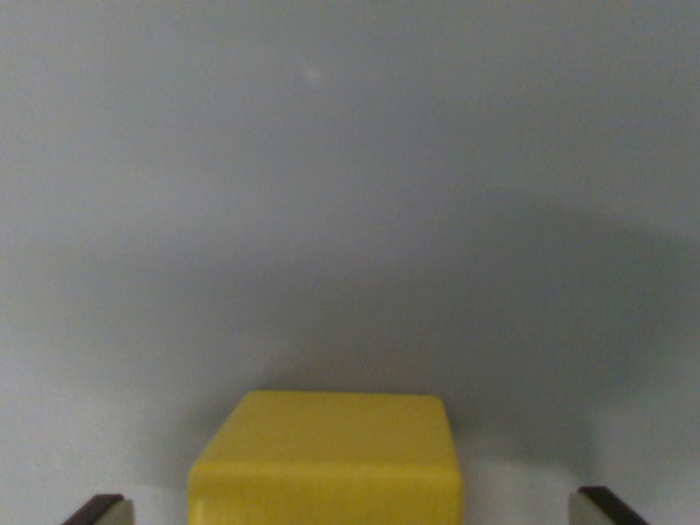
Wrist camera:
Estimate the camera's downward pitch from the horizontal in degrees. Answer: Approximately 86 deg.
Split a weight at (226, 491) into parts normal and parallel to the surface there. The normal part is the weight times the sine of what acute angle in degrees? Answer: Approximately 81 deg.
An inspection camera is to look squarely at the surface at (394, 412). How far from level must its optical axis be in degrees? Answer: Approximately 4 deg.
